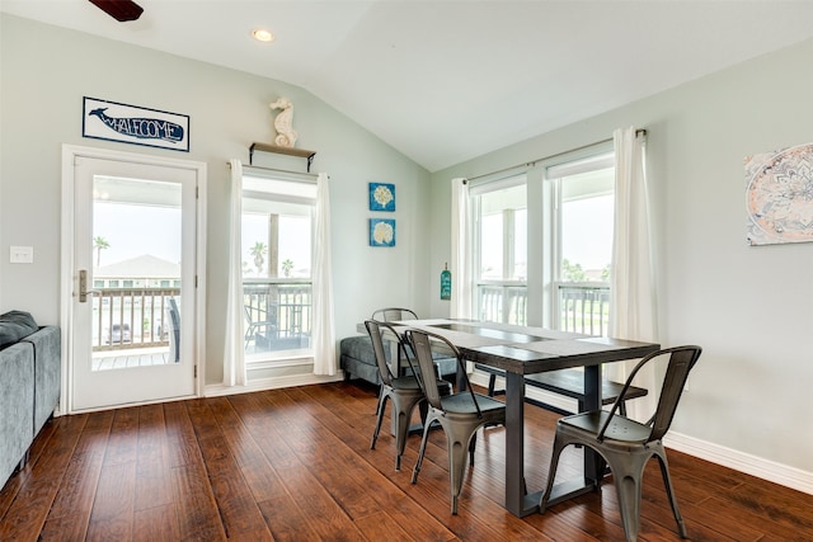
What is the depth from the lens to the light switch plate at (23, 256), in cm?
329.5
